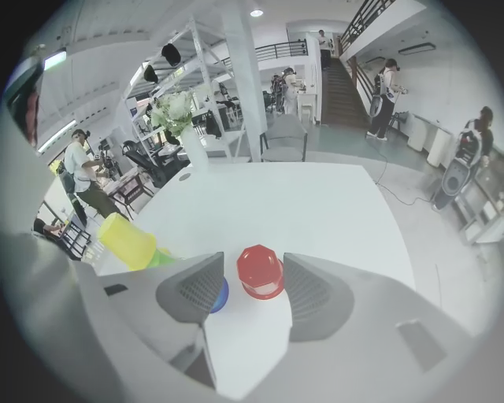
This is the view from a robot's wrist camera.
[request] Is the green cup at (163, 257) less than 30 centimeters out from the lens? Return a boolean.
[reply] true
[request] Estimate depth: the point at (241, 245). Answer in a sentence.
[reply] That's 21.6 centimeters.
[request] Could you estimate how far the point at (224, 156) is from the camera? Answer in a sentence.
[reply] It's about 205.8 centimeters away.
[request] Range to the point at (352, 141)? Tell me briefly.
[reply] Roughly 165.1 centimeters from the viewpoint.
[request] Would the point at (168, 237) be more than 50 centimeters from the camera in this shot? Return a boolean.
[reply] false
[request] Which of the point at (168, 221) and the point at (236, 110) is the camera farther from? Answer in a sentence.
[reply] I think the point at (236, 110).
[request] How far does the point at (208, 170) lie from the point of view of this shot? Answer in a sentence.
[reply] It's roughly 46.1 centimeters from the lens.
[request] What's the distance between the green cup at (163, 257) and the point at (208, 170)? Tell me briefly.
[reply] Roughly 38.0 centimeters in a straight line.
